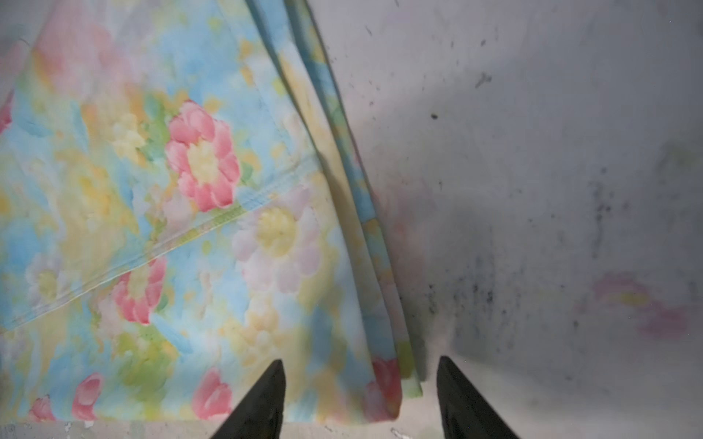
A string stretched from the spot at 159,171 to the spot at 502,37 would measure 6.8 inches.
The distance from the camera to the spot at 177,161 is 5.2 inches.
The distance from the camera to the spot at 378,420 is 3.9 inches.
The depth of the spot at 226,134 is 4.7 inches.
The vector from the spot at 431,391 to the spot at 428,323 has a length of 1.1 inches.
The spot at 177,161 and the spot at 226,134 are 1.4 inches apart.
